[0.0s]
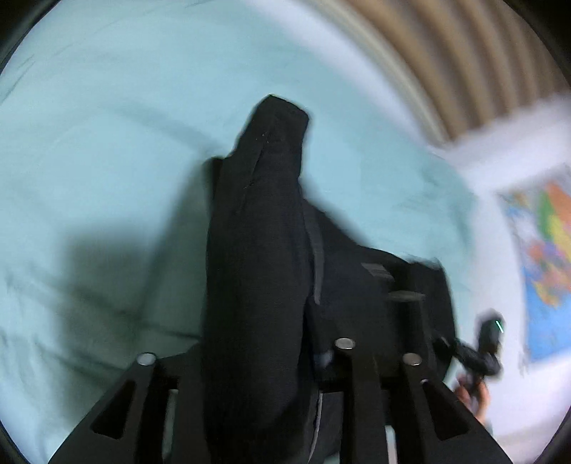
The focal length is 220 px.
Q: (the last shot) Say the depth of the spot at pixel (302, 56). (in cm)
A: 46.0 cm
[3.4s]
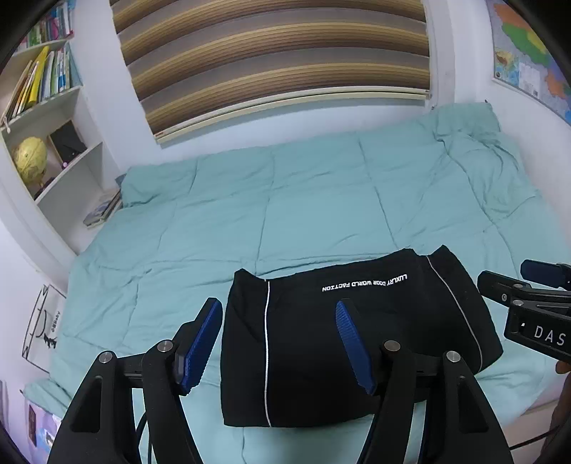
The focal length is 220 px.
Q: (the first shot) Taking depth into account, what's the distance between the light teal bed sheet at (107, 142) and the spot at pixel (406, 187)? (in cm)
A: 79.5 cm
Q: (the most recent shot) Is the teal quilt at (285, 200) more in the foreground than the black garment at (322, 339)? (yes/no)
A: no
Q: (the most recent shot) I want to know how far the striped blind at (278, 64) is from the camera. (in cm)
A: 68.4 cm
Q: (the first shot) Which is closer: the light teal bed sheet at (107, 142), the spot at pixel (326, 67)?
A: the light teal bed sheet at (107, 142)
